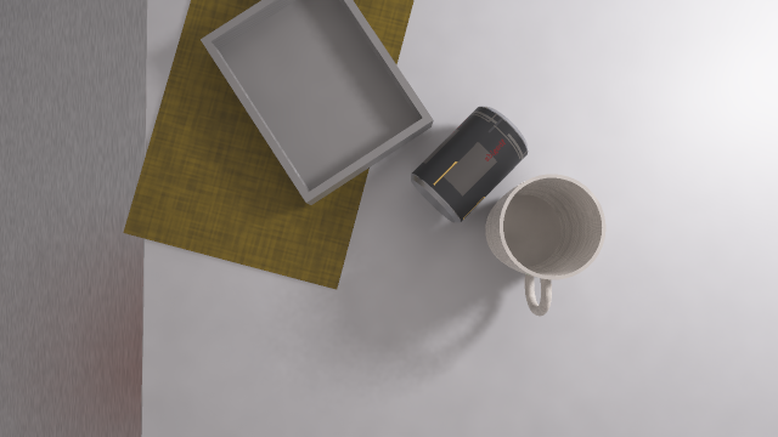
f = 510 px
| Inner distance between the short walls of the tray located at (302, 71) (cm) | 20 |
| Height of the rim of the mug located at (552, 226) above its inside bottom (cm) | 10 |
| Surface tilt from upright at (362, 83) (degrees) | 90 |
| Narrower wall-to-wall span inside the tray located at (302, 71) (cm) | 15 |
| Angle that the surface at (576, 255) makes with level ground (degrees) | 88 |
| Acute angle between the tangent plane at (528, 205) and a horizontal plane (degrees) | 0 |
